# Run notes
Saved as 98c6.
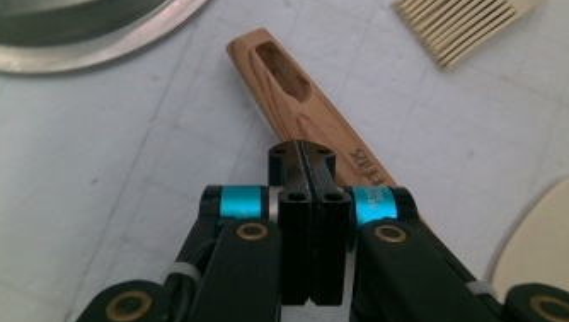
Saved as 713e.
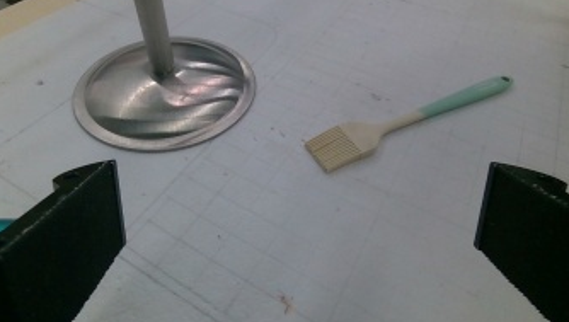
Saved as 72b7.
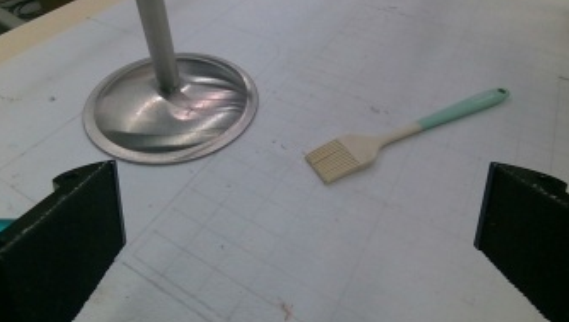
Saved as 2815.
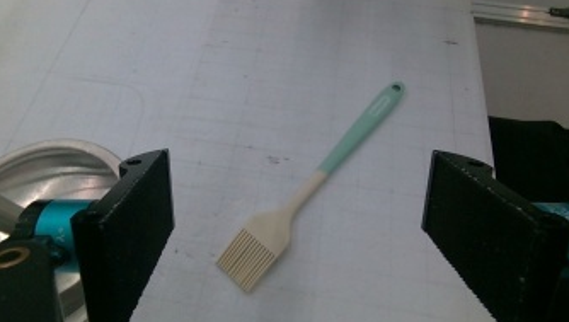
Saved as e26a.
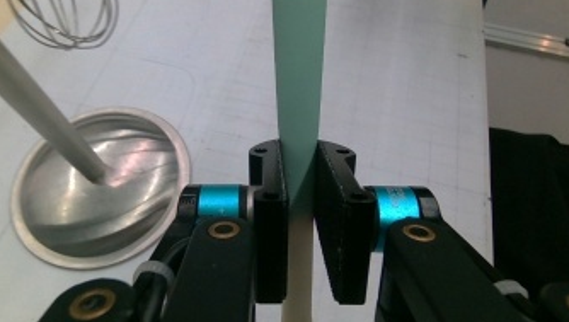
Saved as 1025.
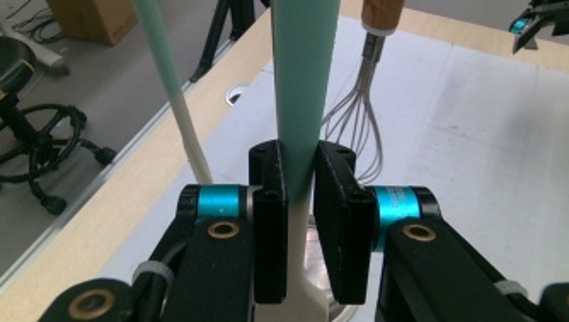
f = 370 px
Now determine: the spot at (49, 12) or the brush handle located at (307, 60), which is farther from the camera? the spot at (49, 12)
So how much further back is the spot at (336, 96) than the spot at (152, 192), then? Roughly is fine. 9 cm
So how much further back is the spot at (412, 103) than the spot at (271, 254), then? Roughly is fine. 46 cm
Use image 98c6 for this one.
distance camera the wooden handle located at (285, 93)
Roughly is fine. 10 cm
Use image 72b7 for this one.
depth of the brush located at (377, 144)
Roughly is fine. 29 cm
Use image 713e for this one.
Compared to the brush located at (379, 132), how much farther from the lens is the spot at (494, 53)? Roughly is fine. 9 cm
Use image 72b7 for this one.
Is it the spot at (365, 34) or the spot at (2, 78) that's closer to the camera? the spot at (2, 78)
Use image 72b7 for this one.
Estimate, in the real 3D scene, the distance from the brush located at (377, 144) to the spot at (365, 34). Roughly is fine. 17 cm
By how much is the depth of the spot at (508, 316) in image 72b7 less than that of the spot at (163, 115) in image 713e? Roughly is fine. 7 cm
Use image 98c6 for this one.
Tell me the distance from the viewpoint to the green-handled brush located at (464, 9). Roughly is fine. 13 cm
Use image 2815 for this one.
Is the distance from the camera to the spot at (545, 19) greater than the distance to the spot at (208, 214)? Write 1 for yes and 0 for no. 1
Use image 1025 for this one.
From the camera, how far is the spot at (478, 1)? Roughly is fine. 176 cm
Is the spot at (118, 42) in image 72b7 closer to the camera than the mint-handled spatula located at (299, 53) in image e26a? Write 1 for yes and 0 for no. 0
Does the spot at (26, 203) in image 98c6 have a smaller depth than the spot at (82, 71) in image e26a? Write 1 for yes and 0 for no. 1
